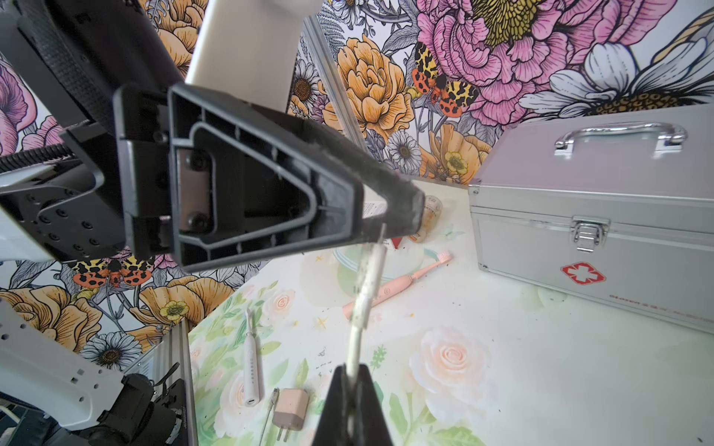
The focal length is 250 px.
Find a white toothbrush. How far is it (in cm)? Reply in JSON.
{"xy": [251, 370], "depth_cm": 45.8}
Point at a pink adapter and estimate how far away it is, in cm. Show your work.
Position in the image: (290, 413)
Opposite edges: (274, 411), (304, 417)
Apparent size = sqrt((304 - 274)**2 + (417 - 411)**2) = 31 px
Real size ~ 4.5 cm
Depth = focal length * real size / apparent size = 250 * 4.5 / 31 = 36.3 cm
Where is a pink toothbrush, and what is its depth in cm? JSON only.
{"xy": [398, 283], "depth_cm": 45.9}
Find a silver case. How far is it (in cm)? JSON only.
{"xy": [579, 216], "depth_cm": 27.0}
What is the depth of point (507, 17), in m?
0.369
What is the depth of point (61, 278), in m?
0.535
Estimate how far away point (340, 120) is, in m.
0.806
